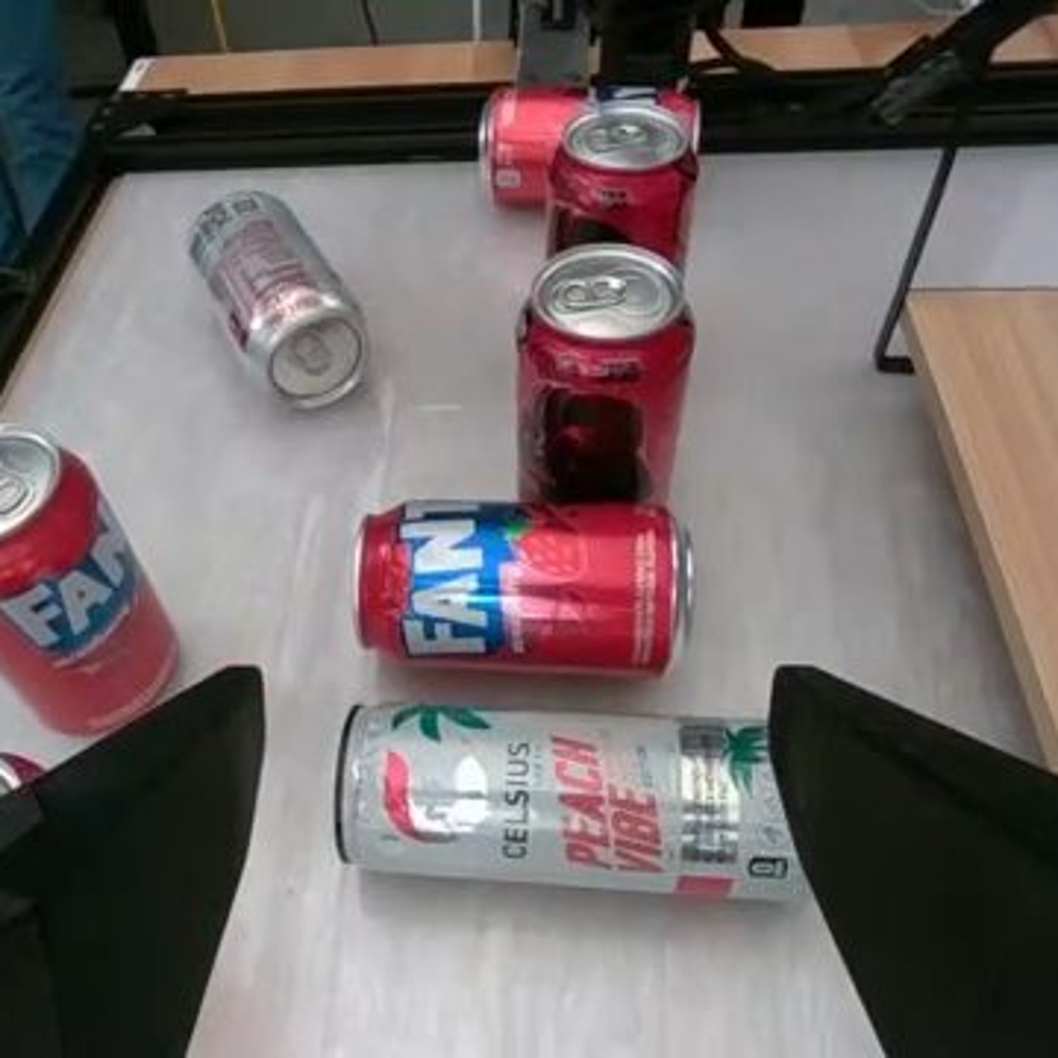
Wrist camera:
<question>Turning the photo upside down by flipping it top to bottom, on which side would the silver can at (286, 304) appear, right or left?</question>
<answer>left</answer>
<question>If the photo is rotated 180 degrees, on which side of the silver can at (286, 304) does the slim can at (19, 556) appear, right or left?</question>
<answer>right</answer>
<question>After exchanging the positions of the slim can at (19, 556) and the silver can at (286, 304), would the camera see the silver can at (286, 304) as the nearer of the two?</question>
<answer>yes</answer>
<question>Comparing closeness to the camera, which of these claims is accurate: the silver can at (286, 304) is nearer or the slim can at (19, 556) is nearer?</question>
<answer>the slim can is nearer</answer>
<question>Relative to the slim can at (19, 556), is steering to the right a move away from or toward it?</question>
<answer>away from</answer>
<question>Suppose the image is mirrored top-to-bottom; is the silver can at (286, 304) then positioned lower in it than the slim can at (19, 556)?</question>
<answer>yes</answer>
